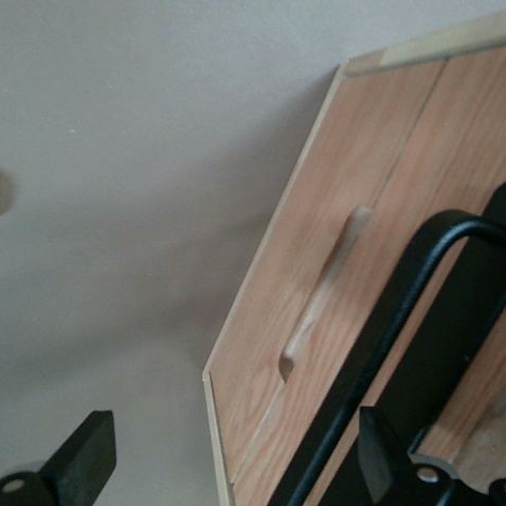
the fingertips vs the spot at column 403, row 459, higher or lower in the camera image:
higher
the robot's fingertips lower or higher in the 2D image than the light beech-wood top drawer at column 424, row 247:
lower
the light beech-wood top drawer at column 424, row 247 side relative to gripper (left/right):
right
